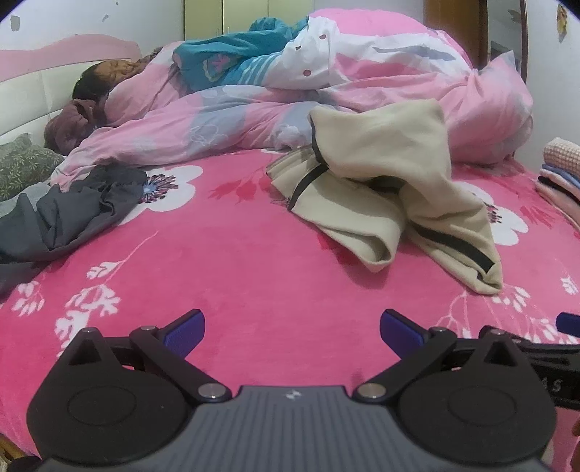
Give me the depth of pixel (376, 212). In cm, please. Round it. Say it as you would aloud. thirty-two centimetres
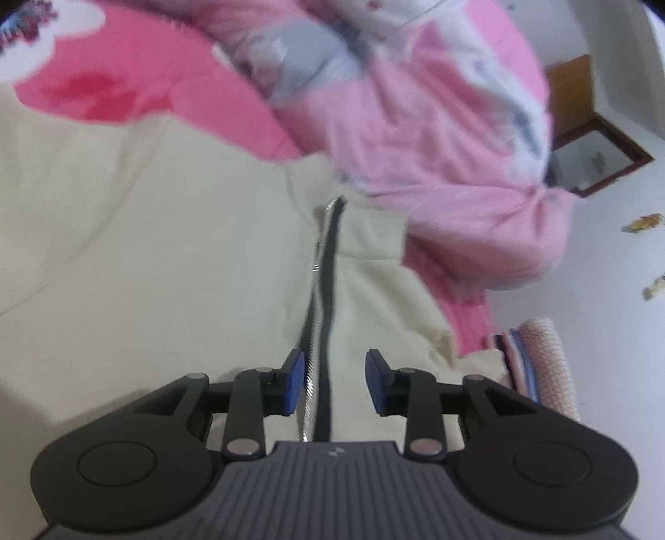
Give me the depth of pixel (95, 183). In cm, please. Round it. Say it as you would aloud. thirteen centimetres
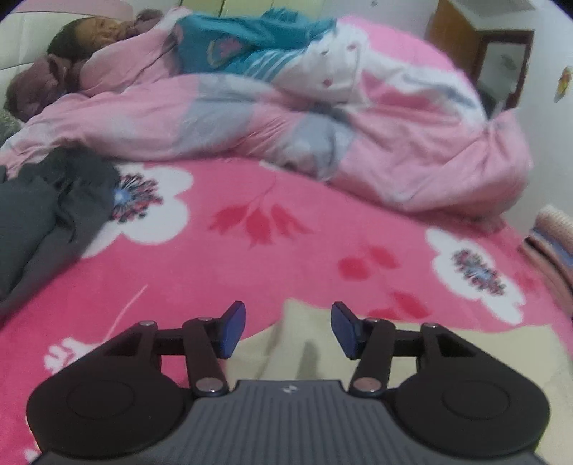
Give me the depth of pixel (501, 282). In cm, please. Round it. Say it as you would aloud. forty centimetres
